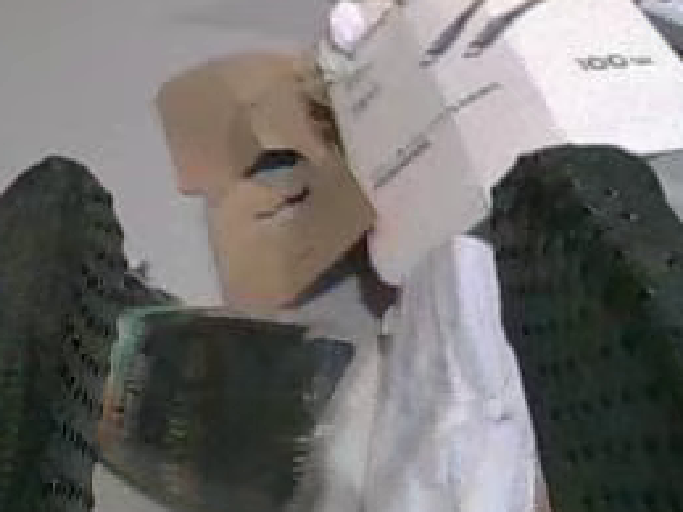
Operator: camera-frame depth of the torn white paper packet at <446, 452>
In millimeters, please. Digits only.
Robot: 236
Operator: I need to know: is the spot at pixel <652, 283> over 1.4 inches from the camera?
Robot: yes
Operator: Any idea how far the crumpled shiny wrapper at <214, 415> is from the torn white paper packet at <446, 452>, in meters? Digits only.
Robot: 0.050
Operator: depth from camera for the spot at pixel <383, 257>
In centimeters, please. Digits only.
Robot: 28.9
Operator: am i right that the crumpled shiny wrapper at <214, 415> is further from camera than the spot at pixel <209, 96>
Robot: no
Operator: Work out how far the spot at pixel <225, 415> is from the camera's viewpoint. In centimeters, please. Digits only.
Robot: 23.7
